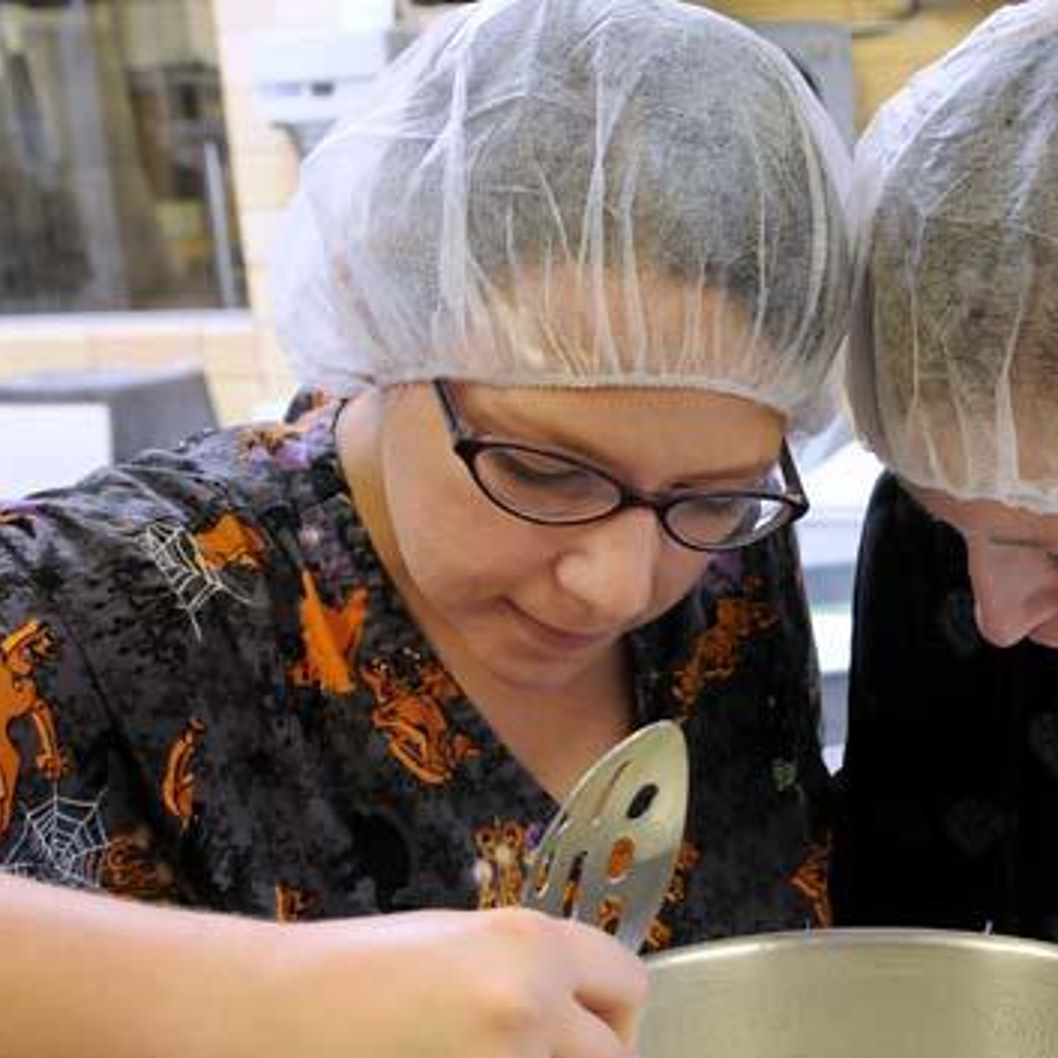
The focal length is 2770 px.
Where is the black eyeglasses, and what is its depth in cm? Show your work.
Pixel: (609, 496)
Edges: (451, 448), (789, 526)
Span in the image = √((789 - 451)² + (526 - 448)²) = 347 px
True span ≈ 12.8 cm
Distance = focal length · true span / span in the image = 2770 · 12.8 / 347 = 102.2 cm
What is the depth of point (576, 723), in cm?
117.7
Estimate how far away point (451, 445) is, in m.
1.02
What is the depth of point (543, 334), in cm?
98.8
